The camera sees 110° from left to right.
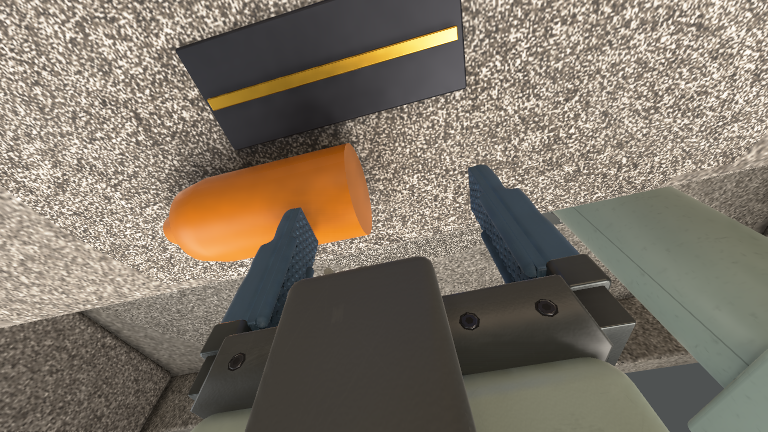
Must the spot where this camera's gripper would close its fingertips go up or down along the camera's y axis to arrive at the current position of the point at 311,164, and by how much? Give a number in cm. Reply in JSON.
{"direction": "up", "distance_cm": 2.8}

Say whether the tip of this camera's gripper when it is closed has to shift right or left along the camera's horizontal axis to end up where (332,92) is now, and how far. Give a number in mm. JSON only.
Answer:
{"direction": "left", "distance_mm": 38}

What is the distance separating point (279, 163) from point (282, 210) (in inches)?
1.40

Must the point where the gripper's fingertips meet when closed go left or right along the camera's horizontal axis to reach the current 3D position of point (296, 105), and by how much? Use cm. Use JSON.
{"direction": "left", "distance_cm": 6.4}

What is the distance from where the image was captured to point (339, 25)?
166 mm

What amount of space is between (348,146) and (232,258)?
0.389 ft

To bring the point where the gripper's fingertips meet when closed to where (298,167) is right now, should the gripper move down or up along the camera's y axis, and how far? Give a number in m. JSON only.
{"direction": "up", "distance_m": 0.027}

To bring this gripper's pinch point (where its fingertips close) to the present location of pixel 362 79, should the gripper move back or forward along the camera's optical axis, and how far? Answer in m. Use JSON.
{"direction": "forward", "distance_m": 0.026}

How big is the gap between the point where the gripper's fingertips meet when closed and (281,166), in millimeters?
79

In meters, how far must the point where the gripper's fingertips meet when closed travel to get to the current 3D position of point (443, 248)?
1.223

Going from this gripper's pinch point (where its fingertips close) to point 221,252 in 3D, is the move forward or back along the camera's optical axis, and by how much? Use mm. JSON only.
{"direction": "forward", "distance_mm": 32}

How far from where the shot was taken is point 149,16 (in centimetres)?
16.4

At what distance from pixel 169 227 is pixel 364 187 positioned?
0.151 meters

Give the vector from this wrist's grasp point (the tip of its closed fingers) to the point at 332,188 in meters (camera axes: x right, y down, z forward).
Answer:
(-0.034, -0.012, 0.009)

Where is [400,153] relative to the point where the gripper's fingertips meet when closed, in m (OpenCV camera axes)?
(0.012, -0.046, 0.062)

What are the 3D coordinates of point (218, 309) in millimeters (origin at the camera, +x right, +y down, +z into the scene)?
(-942, 532, 1542)

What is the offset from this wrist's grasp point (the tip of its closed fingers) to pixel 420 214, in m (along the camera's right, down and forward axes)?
(0.033, 0.003, 0.098)

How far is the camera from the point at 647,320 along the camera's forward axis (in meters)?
1.481

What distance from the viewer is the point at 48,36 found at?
0.552 feet

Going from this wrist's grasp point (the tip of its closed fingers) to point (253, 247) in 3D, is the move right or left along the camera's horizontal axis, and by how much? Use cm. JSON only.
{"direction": "left", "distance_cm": 9.3}
